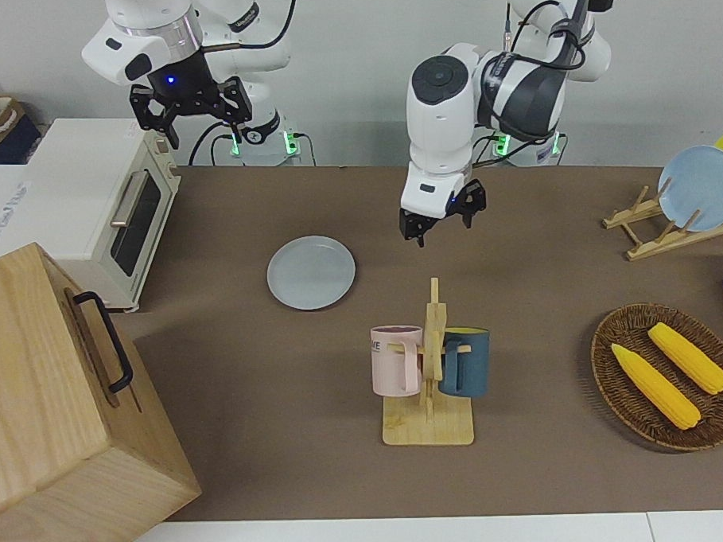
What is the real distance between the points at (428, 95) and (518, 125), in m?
0.130
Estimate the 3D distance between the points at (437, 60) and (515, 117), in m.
0.122
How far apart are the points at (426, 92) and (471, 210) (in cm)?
29.8
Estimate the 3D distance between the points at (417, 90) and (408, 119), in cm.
4.7
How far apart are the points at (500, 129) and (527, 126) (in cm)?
4.0
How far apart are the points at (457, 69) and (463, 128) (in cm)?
7.1
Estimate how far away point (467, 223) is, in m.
0.872
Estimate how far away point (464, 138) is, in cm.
64.1
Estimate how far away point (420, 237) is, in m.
0.843
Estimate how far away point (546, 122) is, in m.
0.629
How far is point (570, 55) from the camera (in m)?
0.656
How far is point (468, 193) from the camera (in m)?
0.808
